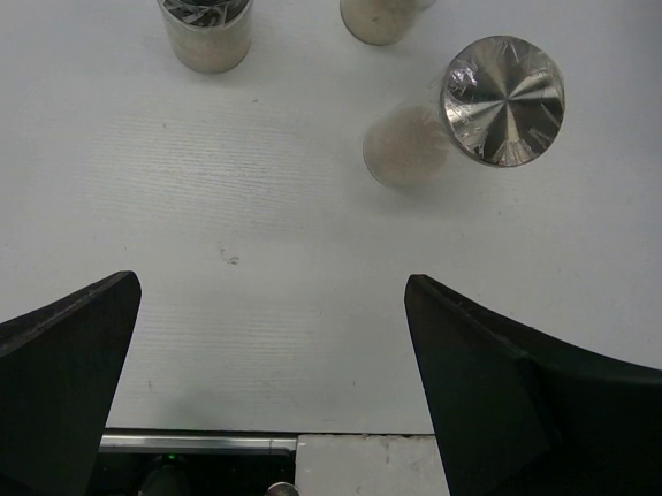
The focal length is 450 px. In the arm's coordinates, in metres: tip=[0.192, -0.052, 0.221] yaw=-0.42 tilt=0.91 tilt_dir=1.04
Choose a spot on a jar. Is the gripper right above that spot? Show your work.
Jar: at (501, 102)
Going straight down, the gripper lands at: (245, 256)
Gap right in the image ≈ 0.122 m
Gap up in the image ≈ 0.083 m
Image right, in the arm's axes = (cos(yaw), sin(yaw)) = (cos(-0.42), sin(-0.42)) = (0.913, -0.408)
Image up, in the arm's axes = (-sin(yaw), cos(yaw)) = (0.408, 0.913)
Move = gap right · image right + gap up · image up = 0.122 · (0.913, -0.408) + 0.083 · (0.408, 0.913) = (0.145, 0.026) m
Goal = tip + move = (0.192, -0.052) + (0.145, 0.026) = (0.337, -0.026) m
Distance to move = √(0.145² + 0.026²) = 0.147 m
Lined up (within 0.02 m)? 0.147 ≥ 0.02, so no
